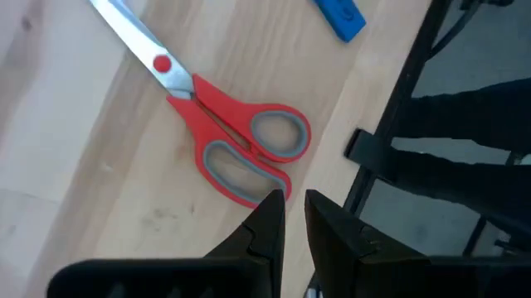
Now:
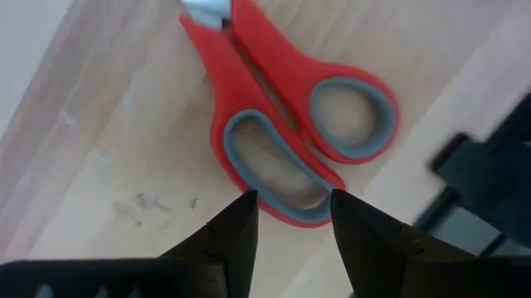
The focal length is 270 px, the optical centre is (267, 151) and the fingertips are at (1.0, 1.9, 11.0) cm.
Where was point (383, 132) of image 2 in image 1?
[303, 138]
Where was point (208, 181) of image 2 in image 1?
[199, 192]
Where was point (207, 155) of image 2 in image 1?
[195, 175]
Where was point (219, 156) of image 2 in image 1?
[204, 174]
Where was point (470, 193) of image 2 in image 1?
[376, 167]
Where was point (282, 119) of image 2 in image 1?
[237, 143]
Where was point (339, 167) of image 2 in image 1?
[281, 165]
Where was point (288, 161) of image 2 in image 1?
[249, 169]
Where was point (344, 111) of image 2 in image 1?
[276, 130]
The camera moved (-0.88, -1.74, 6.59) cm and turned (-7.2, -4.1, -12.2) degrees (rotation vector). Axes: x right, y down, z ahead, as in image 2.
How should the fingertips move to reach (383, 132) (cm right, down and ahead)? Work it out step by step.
In image 1: (303, 138)
Lens distortion: small
Without the rotation = (303, 138) rotated by (7.2, 4.1, 12.2) degrees = (329, 114)
Disparity in x = 329 - 383 = -54 px
Pixels from centre = 329 - 267 = 62 px
Depth = (focal length * move right - pixels from centre * move ahead) / disparity = (270 * (-0.88) - 62 * 6.59) / (-54) = (-237.6 - 408.58) / (-54) = -646.18 / (-54) = 12.0 cm
Right of the camera = (x - centre x) * depth / focal length = (383 - 267) * 12.0 / 270 = 5.2 cm
Down from the camera = (y - centre y) * depth / focal length = (132 - 151) * 12.0 / 270 = -0.8 cm
Offset = (right, down, depth) - fingertips = (5.2, -0.8, 12.0) - (1.0, 1.9, 11.0) = (4.2, -2.7, 1.0) cm
If I closed now, would that point be between the fingertips? no
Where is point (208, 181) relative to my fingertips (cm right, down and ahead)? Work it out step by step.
In image 1: (199, 192)
Lens distortion: small
Without the rotation = (199, 192) rotated by (7.2, 4.1, 12.2) degrees = (216, 145)
Disparity in y = 145 - 181 = -36 px
Pixels from centre = 145 - 151 = -6 px
Depth = (focal length * move down - pixels from centre * move ahead) / disparity = (270 * (-1.74) - (-6) * 6.59) / (-36) = (-469.8 - (-39.54)) / (-36) = -430.26 / (-36) = 12.0 cm
Right of the camera = (x - centre x) * depth / focal length = (208 - 267) * 12.0 / 270 = -2.6 cm
Down from the camera = (y - centre y) * depth / focal length = (181 - 151) * 12.0 / 270 = 1.3 cm
Offset = (right, down, depth) - fingertips = (-2.6, 1.3, 12.0) - (1.0, 1.9, 11.0) = (-3.6, -0.6, 1.0) cm
If I closed now, would that point be between the fingertips? maybe
